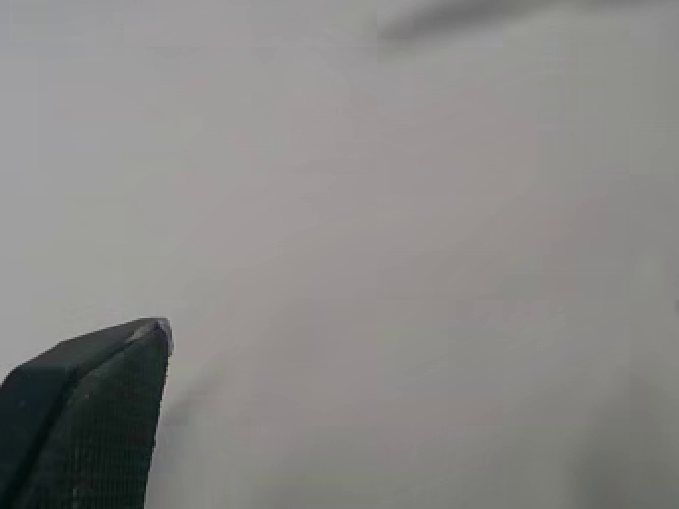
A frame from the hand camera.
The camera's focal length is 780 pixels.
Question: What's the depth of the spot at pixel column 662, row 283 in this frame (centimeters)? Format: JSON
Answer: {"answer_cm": 14.8}

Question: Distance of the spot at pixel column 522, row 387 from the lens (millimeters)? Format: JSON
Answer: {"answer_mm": 133}

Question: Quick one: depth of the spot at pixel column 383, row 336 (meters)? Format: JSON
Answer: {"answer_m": 0.139}

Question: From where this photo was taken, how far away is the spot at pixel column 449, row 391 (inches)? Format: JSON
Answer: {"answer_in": 5.2}

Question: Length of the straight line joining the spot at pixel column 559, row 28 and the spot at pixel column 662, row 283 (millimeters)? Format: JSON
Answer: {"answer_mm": 82}

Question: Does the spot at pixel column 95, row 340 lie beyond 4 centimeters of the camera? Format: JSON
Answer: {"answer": true}

